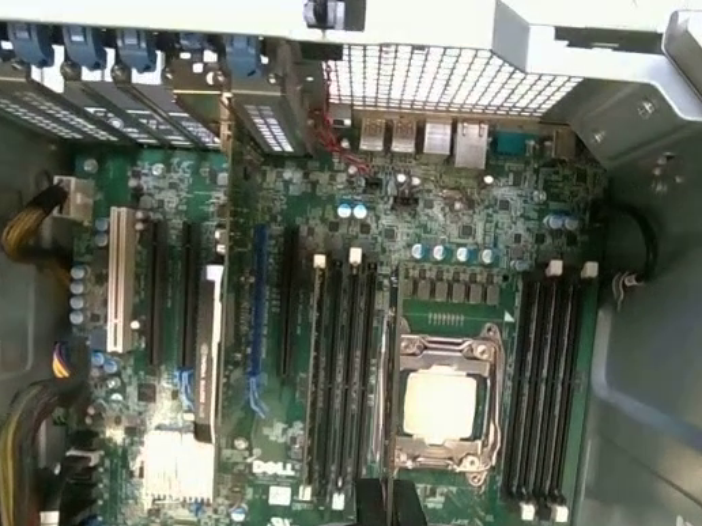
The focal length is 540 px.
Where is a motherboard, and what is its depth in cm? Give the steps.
Pixel: (305, 326)
Edge pixels: (92, 367), (591, 340)
Size in the image = sqrt((591 - 92)**2 + (367 - 340)**2) = 500 px
Real size ~ 30.5 cm
Distance = focal length * real size / size in the image = 540 * 30.5 / 500 = 32.9 cm
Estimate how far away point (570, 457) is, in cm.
33.2
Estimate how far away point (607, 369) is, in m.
0.315
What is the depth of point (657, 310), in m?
0.266
